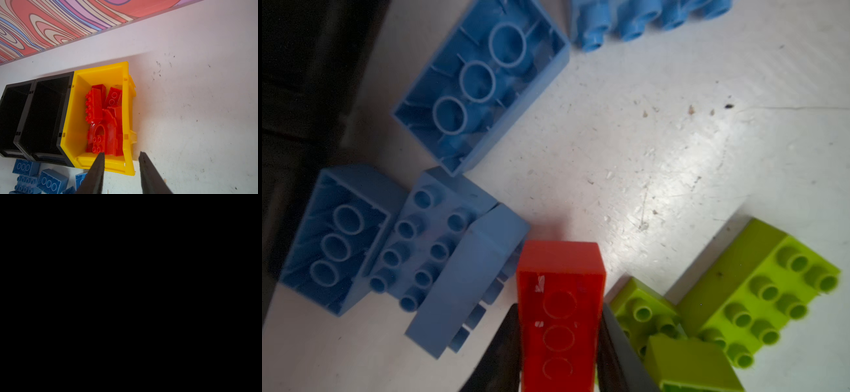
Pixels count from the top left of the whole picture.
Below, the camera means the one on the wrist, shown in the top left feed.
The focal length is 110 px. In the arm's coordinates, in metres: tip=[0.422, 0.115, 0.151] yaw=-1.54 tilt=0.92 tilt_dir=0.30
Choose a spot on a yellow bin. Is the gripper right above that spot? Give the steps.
Yellow bin: pixel (79, 100)
Where the gripper would land: (142, 151)
Error right in the picture ≈ -0.112 m
Error up in the picture ≈ 0.090 m
Picture right, in the arm's axes = (cos(yaw), sin(yaw)) = (cos(-1.54), sin(-1.54)) = (0.031, -1.000)
Picture up, in the arm's axes = (-sin(yaw), cos(yaw)) = (1.000, 0.031)
Move = error right × picture right + error up × picture up = -0.112 × (0.031, -1.000) + 0.090 × (1.000, 0.031) = (0.087, 0.115) m
Goal = tip + move = (0.422, 0.115) + (0.087, 0.115) = (0.509, 0.230) m
Length of the move = √(0.087² + 0.115²) = 0.144 m
Lined up (within 0.02 m)? 0.144 ≥ 0.02, so no
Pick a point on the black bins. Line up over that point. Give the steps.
Black bins: pixel (52, 77)
Where the gripper would land: (142, 151)
Error right in the picture ≈ -0.184 m
Error up in the picture ≈ 0.148 m
Picture right, in the arm's axes = (cos(yaw), sin(yaw)) = (cos(-1.54), sin(-1.54)) = (0.031, -1.000)
Picture up, in the arm's axes = (-sin(yaw), cos(yaw)) = (1.000, 0.031)
Move = error right × picture right + error up × picture up = -0.184 × (0.031, -1.000) + 0.148 × (1.000, 0.031) = (0.142, 0.189) m
Goal = tip + move = (0.422, 0.115) + (0.142, 0.189) = (0.564, 0.304) m
Length of the move = √(0.142² + 0.189²) = 0.236 m
Lined up before the move (within 0.02 m)? 0.236 ≥ 0.02, so no
